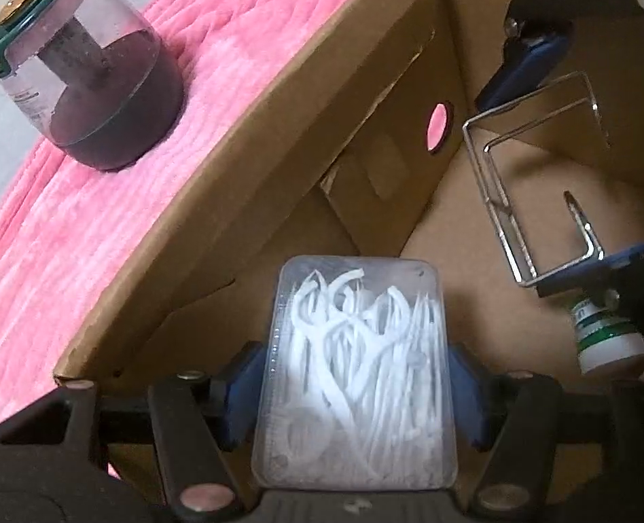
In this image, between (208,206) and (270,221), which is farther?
(270,221)

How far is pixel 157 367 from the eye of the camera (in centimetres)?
15.3

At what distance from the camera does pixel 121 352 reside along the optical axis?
139 mm

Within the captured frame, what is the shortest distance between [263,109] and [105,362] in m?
0.087

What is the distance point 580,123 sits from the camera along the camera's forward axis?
0.693ft

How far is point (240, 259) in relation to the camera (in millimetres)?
162

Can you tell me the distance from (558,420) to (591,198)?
17.3 centimetres

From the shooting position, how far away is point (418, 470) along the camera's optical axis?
0.123m

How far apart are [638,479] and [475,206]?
0.199 meters

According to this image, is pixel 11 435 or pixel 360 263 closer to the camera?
pixel 11 435

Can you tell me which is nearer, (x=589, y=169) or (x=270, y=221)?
(x=270, y=221)

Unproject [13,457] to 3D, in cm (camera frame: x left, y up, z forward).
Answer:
(4.7, -3.0, 6.3)

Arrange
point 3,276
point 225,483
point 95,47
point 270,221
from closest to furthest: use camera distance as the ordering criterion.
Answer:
1. point 225,483
2. point 270,221
3. point 95,47
4. point 3,276

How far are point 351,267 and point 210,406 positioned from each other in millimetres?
75

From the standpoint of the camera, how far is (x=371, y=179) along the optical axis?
20.0cm

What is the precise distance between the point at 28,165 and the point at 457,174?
1.443 feet

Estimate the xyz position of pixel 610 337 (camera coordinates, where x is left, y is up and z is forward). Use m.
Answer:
(-0.109, -0.031, 0.171)

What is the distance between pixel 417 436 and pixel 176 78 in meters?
0.351

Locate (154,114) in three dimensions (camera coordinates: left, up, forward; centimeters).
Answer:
(13.2, 11.3, 37.1)

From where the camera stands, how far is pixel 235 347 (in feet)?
0.590

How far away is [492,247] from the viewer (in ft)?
0.768

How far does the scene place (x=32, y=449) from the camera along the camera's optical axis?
0.217 ft

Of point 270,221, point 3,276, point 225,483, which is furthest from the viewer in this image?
point 3,276
